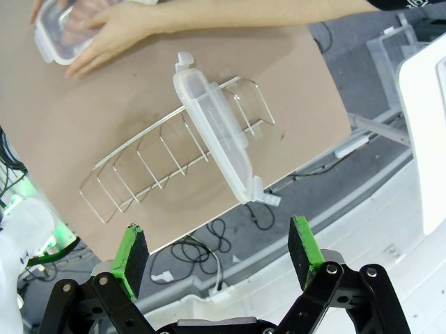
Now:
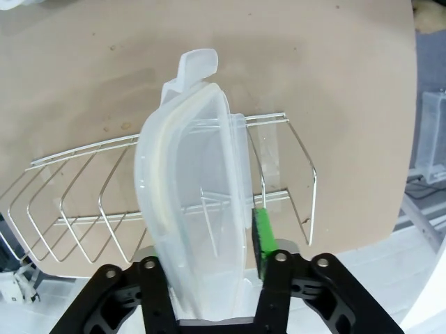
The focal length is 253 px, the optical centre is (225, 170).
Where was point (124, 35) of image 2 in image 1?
[140, 66]
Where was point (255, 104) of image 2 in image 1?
[222, 78]
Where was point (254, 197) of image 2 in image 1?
[244, 131]
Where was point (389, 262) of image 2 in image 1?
[399, 197]
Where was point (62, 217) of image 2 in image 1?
[124, 200]
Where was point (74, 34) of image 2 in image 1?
[107, 74]
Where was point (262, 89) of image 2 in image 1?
[223, 69]
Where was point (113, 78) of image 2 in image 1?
[141, 91]
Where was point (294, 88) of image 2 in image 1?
[239, 62]
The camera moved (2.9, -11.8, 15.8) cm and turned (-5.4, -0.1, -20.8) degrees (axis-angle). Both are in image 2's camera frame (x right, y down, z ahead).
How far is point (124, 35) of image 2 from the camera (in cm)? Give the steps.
Match in image 1: (140, 66)
Lens distortion: too large to triangulate
Estimated depth ~ 19.5 cm
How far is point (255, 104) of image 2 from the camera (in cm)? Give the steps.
Match in image 1: (222, 78)
Lens distortion: too large to triangulate
Estimated depth ~ 21.4 cm
